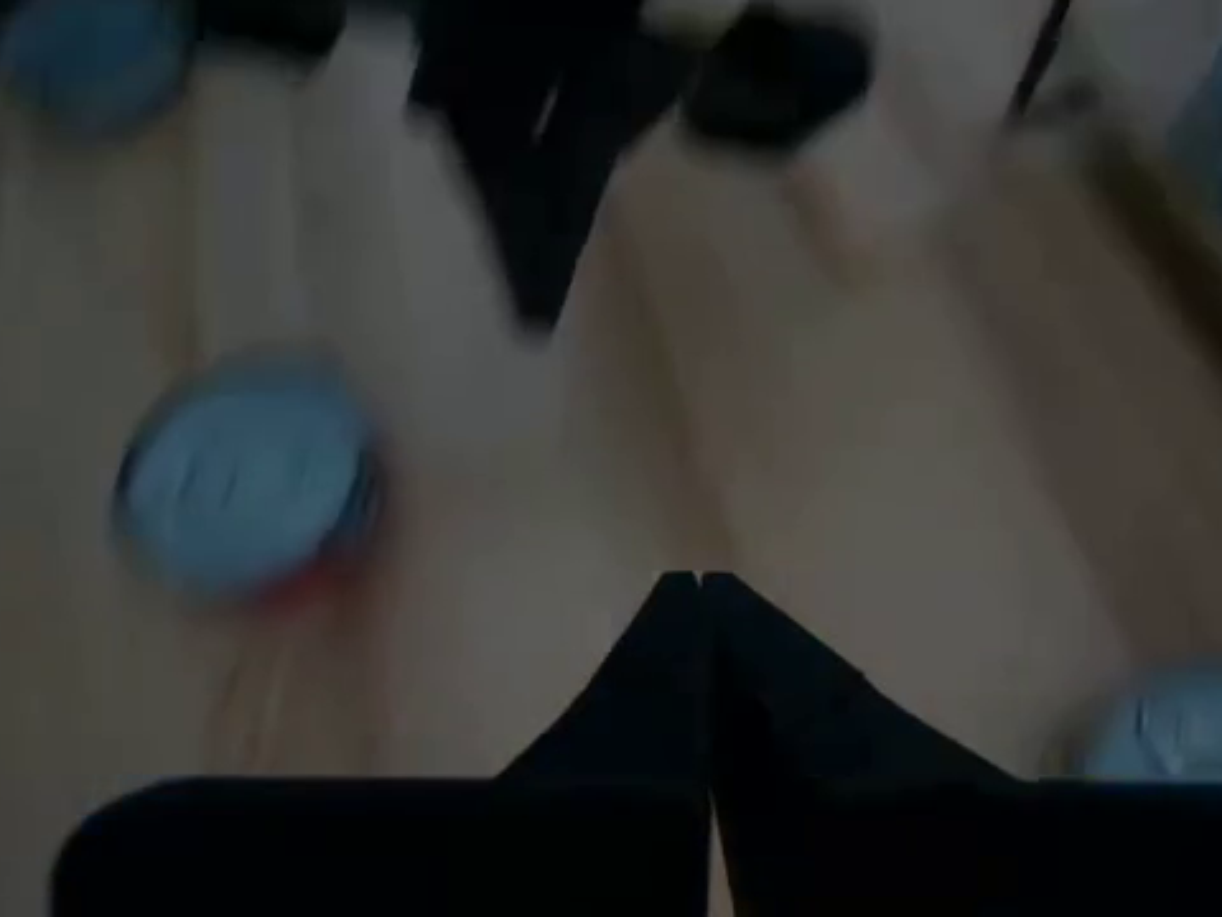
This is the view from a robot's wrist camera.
The width across the can at [245, 492] works out to 8.3 cm.
